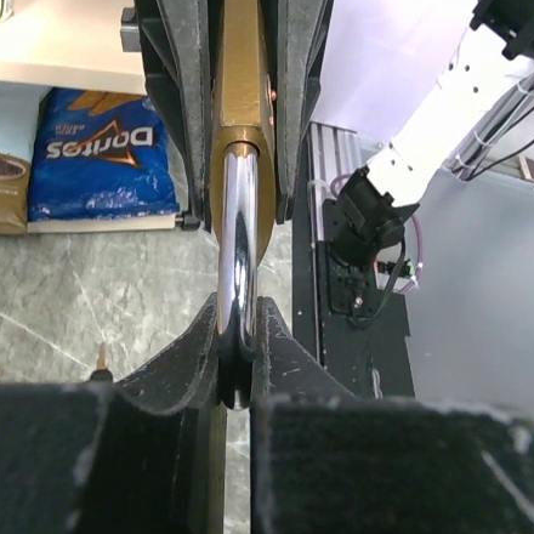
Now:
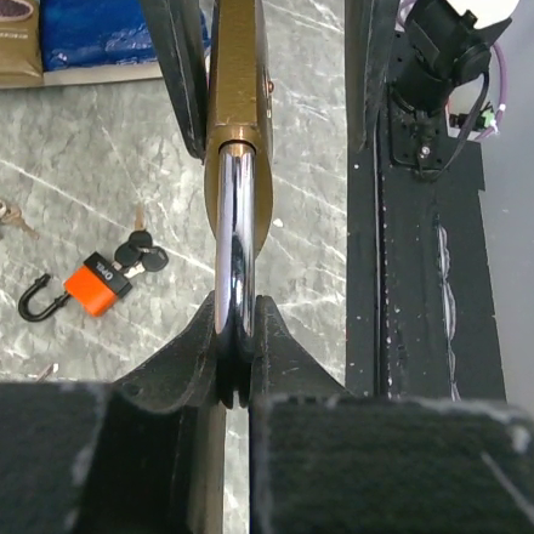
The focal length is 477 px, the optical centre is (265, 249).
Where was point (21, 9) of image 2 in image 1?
[15, 170]
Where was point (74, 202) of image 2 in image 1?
[40, 340]
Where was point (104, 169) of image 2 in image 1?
[72, 310]
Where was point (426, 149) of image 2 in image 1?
[359, 300]
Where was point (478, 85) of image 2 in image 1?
[398, 249]
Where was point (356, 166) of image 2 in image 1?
[299, 313]
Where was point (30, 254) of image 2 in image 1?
out of view
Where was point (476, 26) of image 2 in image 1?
[393, 204]
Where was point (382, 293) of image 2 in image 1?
hidden
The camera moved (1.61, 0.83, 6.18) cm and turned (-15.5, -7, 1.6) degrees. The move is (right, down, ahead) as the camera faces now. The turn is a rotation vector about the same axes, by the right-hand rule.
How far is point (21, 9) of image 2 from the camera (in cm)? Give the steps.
Same point in image 1: (15, 170)
Lens distortion: small
With the camera's turn undone = (15, 170) rotated by (15.5, 7, -1.6) degrees = (65, 43)
Shift in x = 65 - 21 = 44 px
Pixels from centre = 65 - 265 = -200 px
Depth = (focal length * move right - pixels from centre * move ahead) / shift = (477 * 1.61 - (-200) * 6.18) / 44 = (767.97 - (-1236)) / 44 = 2003.97 / 44 = 45.5 cm
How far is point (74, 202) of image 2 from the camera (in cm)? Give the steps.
Same point in image 1: (40, 340)
Lens distortion: small
With the camera's turn undone = (40, 340) rotated by (15.5, 7, -1.6) degrees = (111, 214)
Shift in x = 111 - 74 = 37 px
Pixels from centre = 111 - 265 = -154 px
Depth = (focal length * move right - pixels from centre * move ahead) / shift = (477 * 1.61 - (-154) * 6.18) / 37 = (767.97 - (-951.72)) / 37 = 1719.69 / 37 = 46.5 cm
